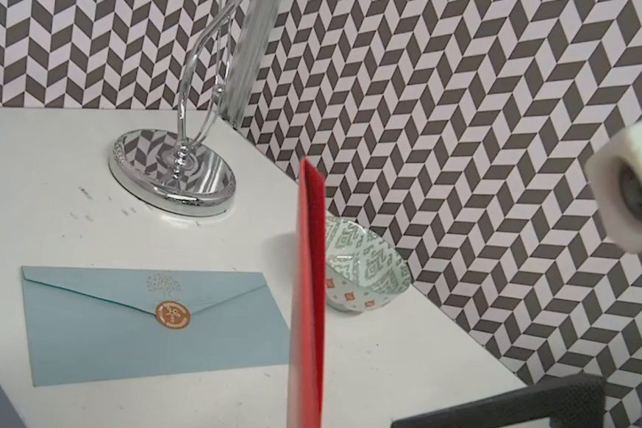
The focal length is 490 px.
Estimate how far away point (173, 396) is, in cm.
36.2
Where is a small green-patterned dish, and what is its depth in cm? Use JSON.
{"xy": [368, 273], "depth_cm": 50.7}
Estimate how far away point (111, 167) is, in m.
0.54
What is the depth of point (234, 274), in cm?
49.0
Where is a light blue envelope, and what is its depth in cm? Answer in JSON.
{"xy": [99, 335], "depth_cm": 37.6}
